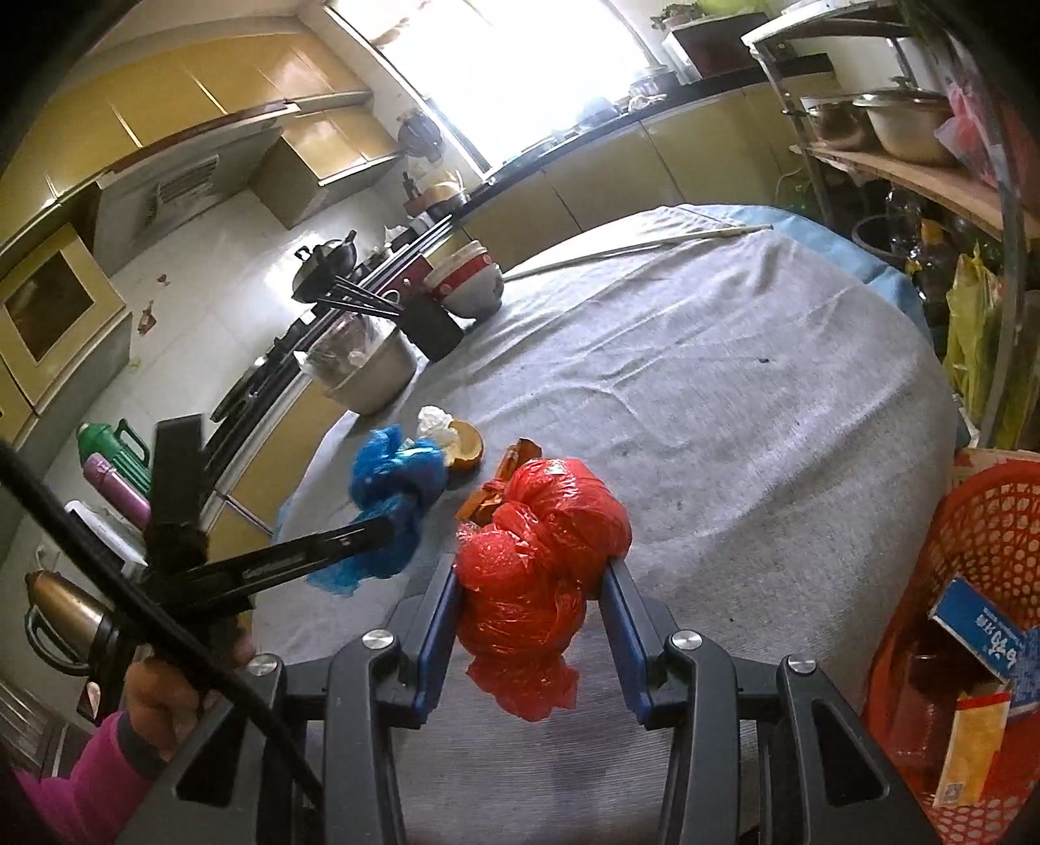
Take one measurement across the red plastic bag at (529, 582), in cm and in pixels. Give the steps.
Actual span ≈ 4.0 cm
Opposite edges: (456, 557), (586, 602)
Span in pixels = sqrt((586 - 456)^2 + (602 - 557)^2) = 138 px
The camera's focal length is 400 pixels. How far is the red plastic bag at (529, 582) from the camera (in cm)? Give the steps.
Depth = focal length * actual span / span in pixels = 400 * 4.0 / 138 = 11.6 cm
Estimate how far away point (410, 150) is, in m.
1.629
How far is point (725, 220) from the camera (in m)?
0.394
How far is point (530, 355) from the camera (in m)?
0.429
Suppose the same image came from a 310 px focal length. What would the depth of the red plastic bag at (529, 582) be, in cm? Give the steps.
Depth = focal length * actual span / span in pixels = 310 * 4.0 / 138 = 9.0 cm
